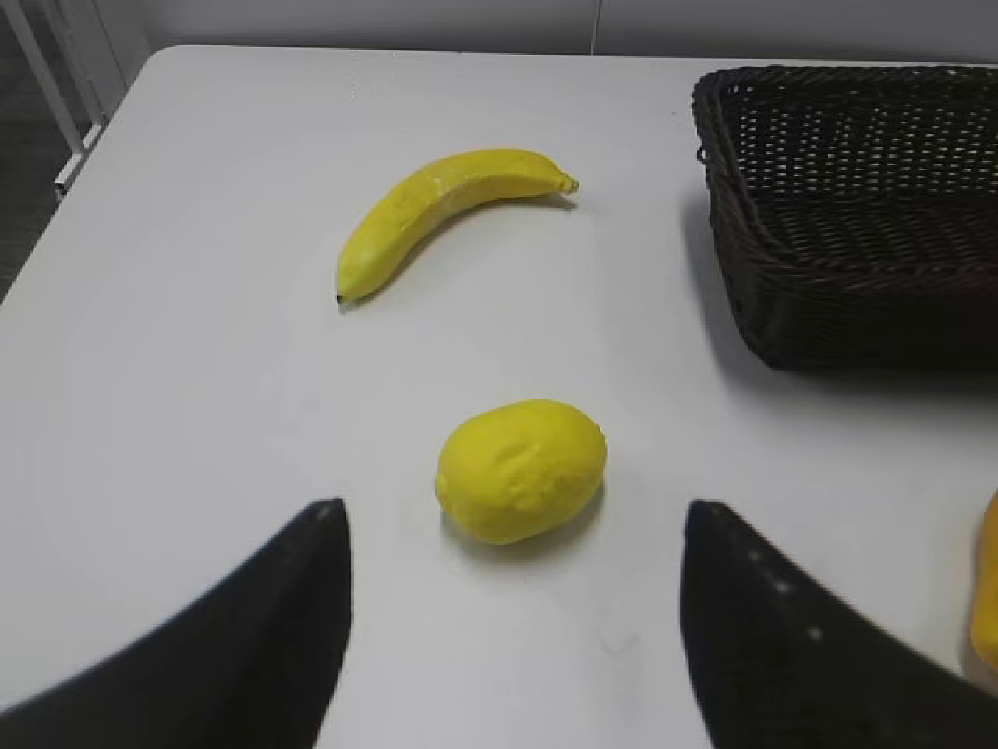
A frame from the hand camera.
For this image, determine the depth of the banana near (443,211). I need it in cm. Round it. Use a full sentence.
Seen from the camera, the banana near (443,211) lies at a depth of 50 cm.
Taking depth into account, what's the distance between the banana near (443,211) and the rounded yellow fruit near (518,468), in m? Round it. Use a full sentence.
The rounded yellow fruit near (518,468) lies at a distance from the banana near (443,211) of about 0.22 m.
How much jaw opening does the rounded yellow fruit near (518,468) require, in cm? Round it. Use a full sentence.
Edge to edge, the rounded yellow fruit near (518,468) spans 8 cm.
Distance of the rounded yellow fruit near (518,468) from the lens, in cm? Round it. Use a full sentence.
From the viewpoint of this photo, the rounded yellow fruit near (518,468) is 33 cm away.
